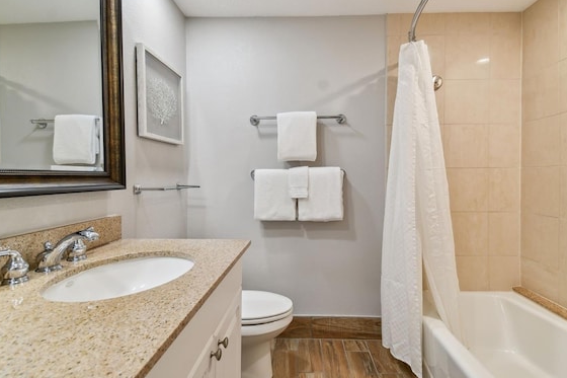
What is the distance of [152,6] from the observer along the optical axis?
1.57 m

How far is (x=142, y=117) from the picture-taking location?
144 centimetres

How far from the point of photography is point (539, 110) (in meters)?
1.66

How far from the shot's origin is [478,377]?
3.56 ft

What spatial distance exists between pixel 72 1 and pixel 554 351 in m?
2.67

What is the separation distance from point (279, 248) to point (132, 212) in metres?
0.98

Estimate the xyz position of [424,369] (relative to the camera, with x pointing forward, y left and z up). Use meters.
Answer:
(1.54, -0.76, -0.97)

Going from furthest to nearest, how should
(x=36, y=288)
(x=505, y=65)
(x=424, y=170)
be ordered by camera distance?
(x=505, y=65) > (x=424, y=170) > (x=36, y=288)

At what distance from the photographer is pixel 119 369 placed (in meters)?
0.45

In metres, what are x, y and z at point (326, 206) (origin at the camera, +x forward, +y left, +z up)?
(1.87, -0.29, -0.11)

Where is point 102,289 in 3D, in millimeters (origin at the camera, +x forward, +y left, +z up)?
(954, 568, -315)

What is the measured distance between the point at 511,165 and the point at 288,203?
1.51 metres

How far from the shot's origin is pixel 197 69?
2034 millimetres

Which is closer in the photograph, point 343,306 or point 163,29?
point 163,29

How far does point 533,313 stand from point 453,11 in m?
1.93

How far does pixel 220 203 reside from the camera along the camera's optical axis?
2.07 meters

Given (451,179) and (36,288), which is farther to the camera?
(451,179)

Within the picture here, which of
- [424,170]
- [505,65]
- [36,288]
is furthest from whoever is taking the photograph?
[505,65]

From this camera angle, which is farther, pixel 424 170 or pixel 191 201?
pixel 191 201

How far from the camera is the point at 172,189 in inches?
66.7

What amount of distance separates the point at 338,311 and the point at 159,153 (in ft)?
5.07

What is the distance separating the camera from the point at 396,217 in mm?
1593

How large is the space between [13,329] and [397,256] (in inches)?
60.1
